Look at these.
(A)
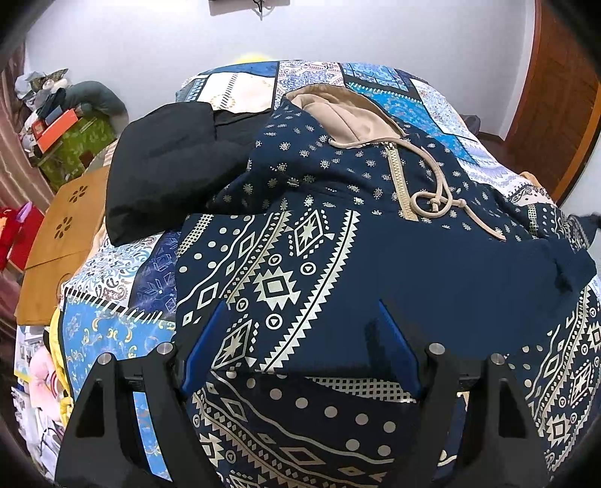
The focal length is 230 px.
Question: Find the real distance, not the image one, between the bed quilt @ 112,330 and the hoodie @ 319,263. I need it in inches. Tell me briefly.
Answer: Best guess: 8.5 inches.

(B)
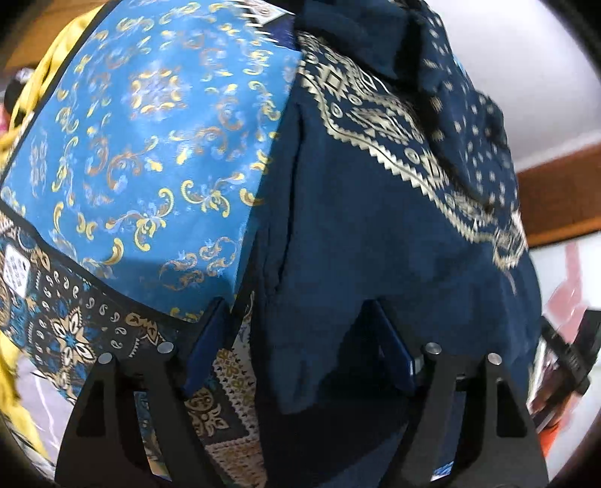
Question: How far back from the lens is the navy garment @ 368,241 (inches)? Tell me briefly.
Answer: 4.7 inches.

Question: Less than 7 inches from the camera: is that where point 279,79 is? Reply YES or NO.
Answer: YES

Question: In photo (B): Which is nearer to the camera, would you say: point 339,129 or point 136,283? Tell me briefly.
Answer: Closer: point 136,283

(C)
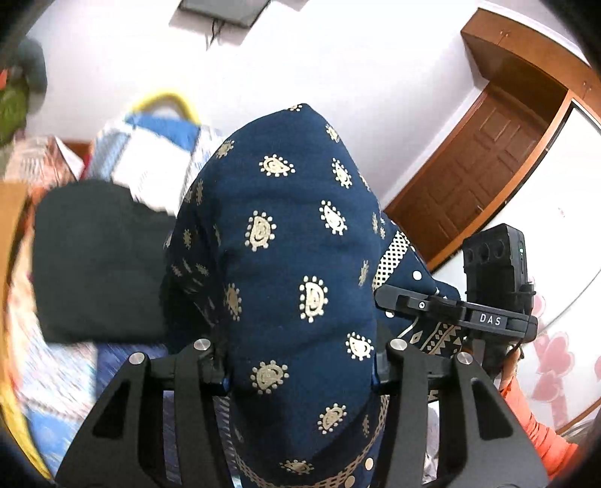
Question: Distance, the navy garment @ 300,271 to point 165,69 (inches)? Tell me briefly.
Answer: Looks like 51.7 inches.

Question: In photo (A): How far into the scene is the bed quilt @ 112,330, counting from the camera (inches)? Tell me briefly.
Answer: About 6.3 inches from the camera.

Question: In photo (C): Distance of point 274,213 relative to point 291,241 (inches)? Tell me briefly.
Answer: Looks like 0.5 inches.

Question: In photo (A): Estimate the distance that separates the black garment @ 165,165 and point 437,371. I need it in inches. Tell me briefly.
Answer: Best guess: 11.0 inches.

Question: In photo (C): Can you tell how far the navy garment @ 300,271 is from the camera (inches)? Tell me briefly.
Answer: About 2.9 inches from the camera.

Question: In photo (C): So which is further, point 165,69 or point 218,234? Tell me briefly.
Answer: Farther: point 165,69

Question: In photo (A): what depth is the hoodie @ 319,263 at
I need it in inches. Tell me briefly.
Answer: Roughly 6.9 inches from the viewpoint.

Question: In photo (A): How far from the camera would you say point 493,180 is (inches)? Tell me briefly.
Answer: Close to 12.0 inches.

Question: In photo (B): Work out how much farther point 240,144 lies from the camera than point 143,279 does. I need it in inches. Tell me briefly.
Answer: Close to 0.9 inches.

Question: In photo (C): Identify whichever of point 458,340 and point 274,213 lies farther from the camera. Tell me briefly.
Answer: Farther: point 458,340

